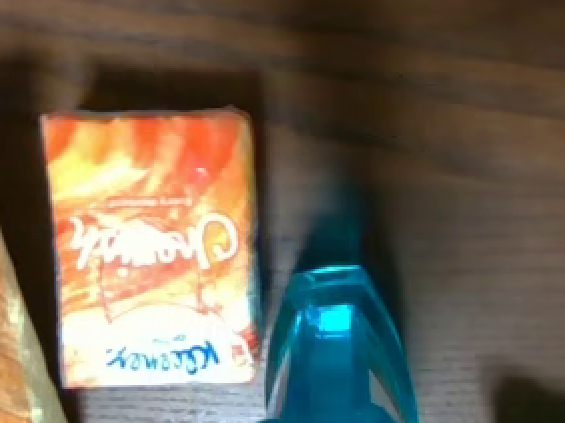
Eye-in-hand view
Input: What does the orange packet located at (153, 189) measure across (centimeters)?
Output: 5.0cm
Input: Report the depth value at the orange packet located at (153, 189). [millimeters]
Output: 162mm
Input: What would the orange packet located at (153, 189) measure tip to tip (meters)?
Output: 0.070m
